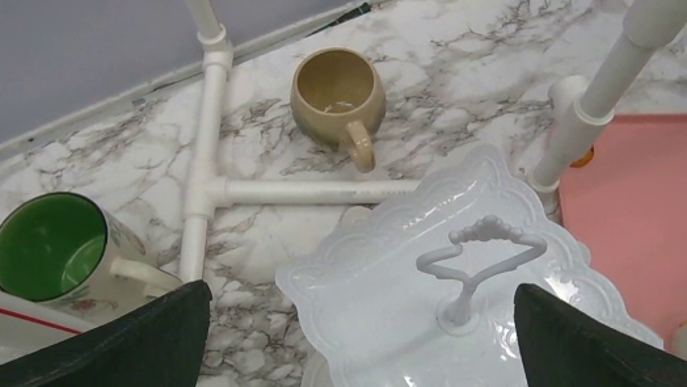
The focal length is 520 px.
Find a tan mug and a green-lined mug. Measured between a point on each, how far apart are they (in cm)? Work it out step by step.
Tan mug: pixel (337, 97), depth ≈ 58.0 cm
Green-lined mug: pixel (63, 255), depth ≈ 50.5 cm
Difference in the image plane ≈ 31.7 cm
Depth difference = 58.0 − 50.5 = 7.5 cm
Total distance = √(difference in the image plane² + depth difference²) = √(31.7² + 7.5²) = 32.6 cm
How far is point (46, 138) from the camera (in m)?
0.609
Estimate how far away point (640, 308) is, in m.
0.527
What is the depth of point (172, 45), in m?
0.605
